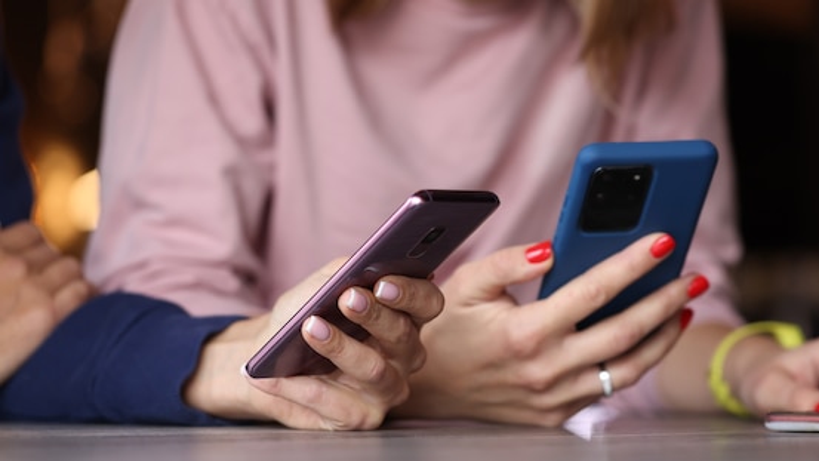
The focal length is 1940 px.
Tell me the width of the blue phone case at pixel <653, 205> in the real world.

8 cm

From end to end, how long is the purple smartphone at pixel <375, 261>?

15 cm

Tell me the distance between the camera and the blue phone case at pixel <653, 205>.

104 cm

